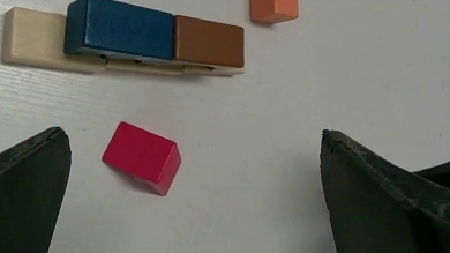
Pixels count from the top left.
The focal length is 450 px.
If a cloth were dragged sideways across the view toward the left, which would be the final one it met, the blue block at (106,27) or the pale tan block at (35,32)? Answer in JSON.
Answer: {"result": "the pale tan block"}
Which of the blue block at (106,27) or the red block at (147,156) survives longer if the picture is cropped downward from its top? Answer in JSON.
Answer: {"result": "the red block"}
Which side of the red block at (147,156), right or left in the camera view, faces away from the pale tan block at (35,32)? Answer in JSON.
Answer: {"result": "right"}
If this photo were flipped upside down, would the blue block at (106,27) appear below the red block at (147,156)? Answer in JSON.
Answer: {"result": "yes"}
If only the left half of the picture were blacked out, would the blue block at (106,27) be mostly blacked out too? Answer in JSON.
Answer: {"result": "yes"}
